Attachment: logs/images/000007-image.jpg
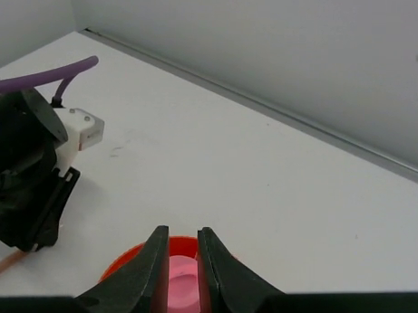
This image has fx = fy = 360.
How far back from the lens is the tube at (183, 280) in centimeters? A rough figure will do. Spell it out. Twenty-four centimetres
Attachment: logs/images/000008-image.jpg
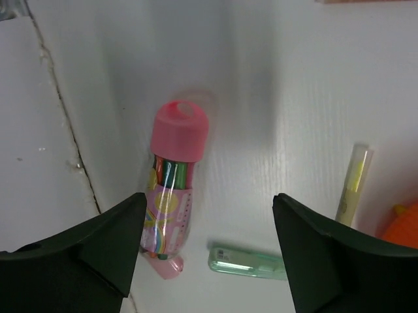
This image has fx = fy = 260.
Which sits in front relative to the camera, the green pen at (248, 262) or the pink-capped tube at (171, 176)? The pink-capped tube
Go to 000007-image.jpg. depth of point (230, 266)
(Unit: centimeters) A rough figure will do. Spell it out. Ten centimetres
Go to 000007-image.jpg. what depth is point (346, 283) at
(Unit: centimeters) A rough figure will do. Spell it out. Forty-two centimetres
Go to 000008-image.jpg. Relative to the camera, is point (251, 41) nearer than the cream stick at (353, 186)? Yes
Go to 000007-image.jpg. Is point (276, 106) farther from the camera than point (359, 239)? Yes
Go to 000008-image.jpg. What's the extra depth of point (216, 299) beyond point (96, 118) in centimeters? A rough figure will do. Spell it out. Six centimetres
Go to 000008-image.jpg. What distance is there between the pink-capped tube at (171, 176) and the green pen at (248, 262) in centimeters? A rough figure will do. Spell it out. Twelve centimetres
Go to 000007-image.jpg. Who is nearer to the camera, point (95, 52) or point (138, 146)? Point (138, 146)
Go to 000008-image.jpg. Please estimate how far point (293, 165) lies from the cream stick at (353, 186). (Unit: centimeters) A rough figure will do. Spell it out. Six centimetres
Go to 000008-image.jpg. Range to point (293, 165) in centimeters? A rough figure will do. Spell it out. Twenty-two centimetres
